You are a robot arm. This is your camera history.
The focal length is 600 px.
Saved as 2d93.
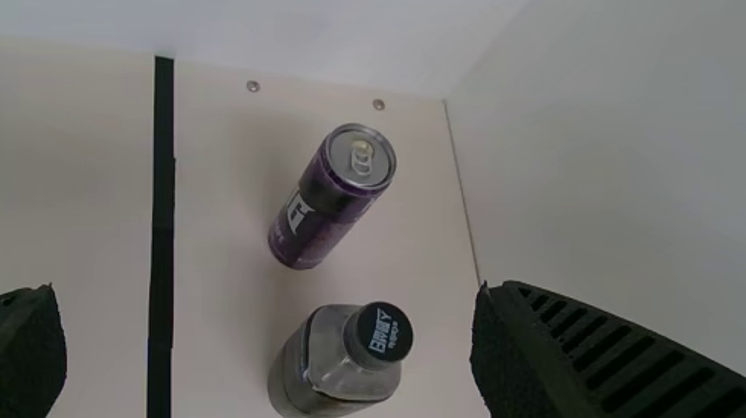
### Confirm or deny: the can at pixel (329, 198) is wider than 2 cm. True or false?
True.

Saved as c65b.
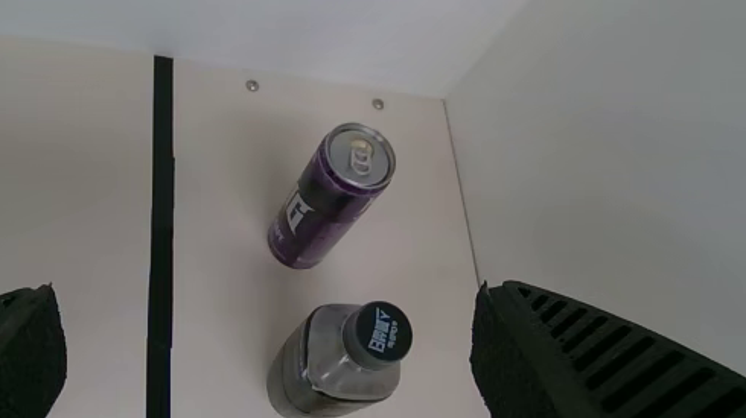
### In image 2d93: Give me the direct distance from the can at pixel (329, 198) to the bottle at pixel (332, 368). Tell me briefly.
Somewhere around 12.5 cm.

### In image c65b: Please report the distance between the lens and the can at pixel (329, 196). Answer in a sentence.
The depth is 43.2 cm.

